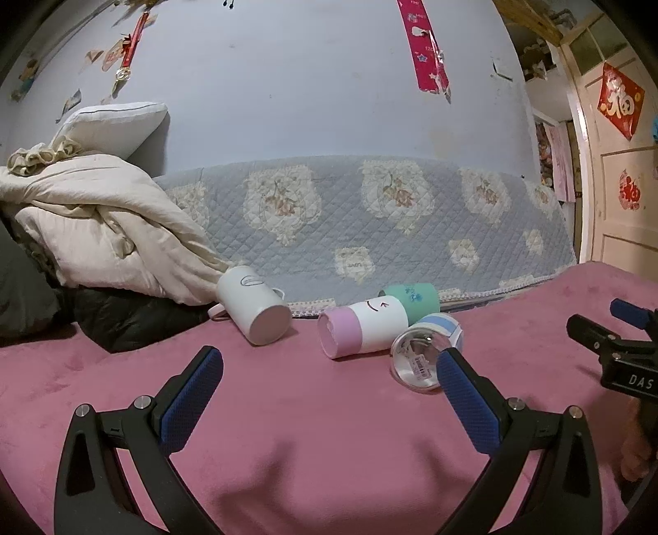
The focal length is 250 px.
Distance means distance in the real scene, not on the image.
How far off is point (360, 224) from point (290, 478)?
0.532 metres

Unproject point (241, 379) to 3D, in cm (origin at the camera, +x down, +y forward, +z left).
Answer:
(11.8, 25.9, 9.7)

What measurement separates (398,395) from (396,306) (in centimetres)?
12.8

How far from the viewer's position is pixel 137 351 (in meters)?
0.280

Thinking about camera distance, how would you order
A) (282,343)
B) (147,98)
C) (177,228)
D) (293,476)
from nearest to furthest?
(293,476) → (282,343) → (177,228) → (147,98)

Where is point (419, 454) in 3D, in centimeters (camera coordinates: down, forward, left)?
(14.4, 15.7, -7.4)

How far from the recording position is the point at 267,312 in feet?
1.073

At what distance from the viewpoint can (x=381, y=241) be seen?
583 mm

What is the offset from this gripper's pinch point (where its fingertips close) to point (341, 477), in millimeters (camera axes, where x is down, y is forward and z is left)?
(112, 10, -11)

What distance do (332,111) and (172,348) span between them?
28.03 inches

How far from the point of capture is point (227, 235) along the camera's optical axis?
1.912ft

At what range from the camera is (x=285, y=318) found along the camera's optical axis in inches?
14.03

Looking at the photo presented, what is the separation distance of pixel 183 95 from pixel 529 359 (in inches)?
42.83

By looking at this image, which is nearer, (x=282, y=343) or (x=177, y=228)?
(x=282, y=343)

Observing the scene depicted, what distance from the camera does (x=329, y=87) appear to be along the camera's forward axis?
61.1 cm

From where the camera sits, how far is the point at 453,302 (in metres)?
0.515

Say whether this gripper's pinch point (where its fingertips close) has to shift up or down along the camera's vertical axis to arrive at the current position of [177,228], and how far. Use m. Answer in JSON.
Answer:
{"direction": "up", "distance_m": 0.117}

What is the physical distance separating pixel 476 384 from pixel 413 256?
0.532m

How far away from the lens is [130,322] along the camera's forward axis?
0.290 m

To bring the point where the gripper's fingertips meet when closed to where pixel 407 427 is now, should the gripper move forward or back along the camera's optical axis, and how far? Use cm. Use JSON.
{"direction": "forward", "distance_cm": 6.0}

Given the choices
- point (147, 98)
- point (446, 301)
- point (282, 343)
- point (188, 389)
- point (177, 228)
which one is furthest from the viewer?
point (147, 98)

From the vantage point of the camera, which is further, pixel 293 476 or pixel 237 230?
pixel 237 230

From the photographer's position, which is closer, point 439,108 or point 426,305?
point 426,305

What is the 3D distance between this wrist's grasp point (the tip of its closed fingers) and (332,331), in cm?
17.7

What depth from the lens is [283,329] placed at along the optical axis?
0.362 m

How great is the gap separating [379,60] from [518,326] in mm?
839

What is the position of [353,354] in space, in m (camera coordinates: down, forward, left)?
(0.101, 0.313, -0.033)
